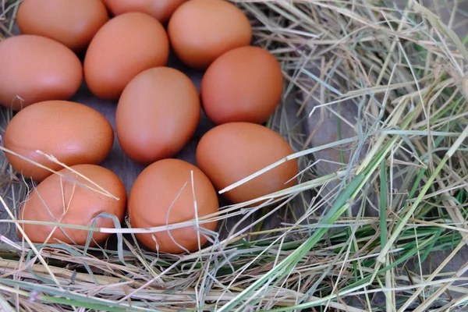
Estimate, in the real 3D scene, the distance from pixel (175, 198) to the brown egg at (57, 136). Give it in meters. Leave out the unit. 0.073
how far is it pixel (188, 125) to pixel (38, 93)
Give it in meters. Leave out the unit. 0.086
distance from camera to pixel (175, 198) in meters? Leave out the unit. 0.322
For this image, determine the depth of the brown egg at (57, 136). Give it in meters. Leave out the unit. 0.342
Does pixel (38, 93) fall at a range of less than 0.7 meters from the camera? Yes
